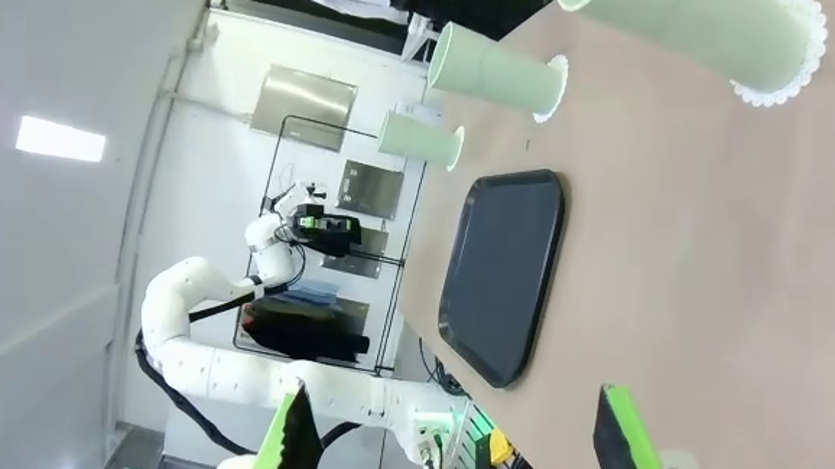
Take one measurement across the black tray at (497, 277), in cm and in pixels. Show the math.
Actual span ≈ 26.8 cm
Edge pixels: (475, 370), (523, 172)
Span in pixels = sqrt((523 - 475)^2 + (370 - 172)^2) = 204 px
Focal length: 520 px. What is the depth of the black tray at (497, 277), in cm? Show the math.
Depth = focal length * actual span / span in pixels = 520 * 26.8 / 204 = 68.3 cm
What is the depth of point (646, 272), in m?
0.41
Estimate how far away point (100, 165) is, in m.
2.89
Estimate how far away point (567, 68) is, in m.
0.63
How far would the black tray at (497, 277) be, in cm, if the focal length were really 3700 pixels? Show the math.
Depth = focal length * actual span / span in pixels = 3700 * 26.8 / 204 = 486.1 cm
